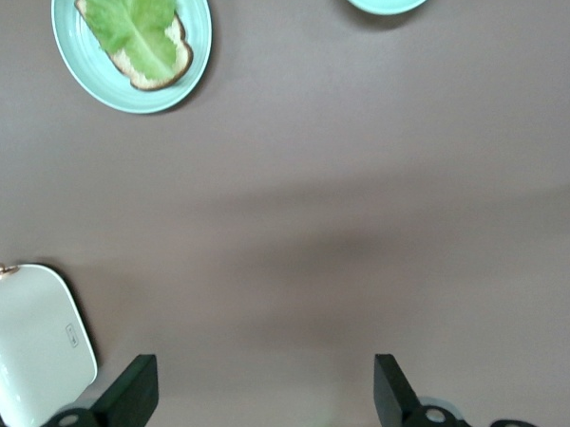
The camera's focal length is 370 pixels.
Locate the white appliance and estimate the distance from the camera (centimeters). (30, 338), 49.6 centimeters
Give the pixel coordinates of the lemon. This photo doesn't show any lemon.
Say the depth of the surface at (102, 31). 45.3 centimeters, roughly.
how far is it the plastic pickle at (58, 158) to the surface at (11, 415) I can't spot any plastic pickle.
